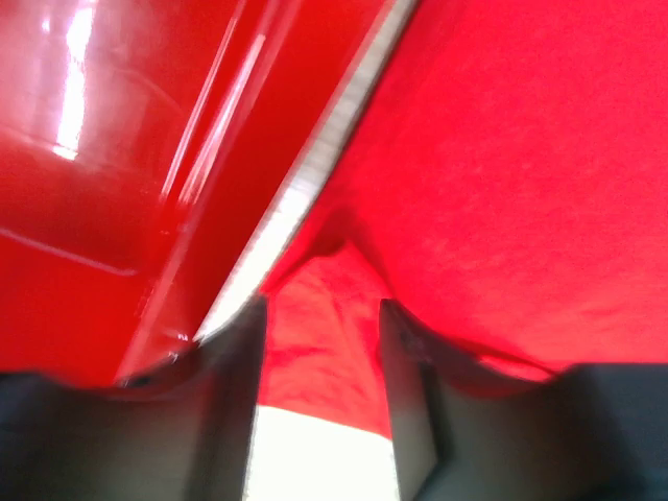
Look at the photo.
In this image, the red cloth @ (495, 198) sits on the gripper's right.
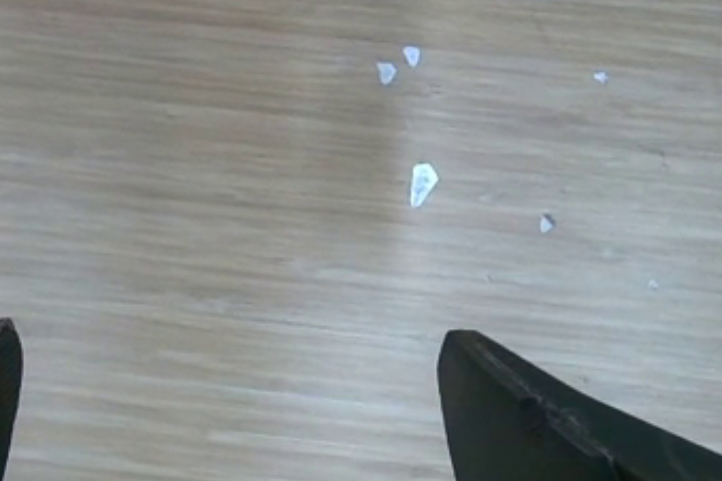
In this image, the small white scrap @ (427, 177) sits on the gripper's right.
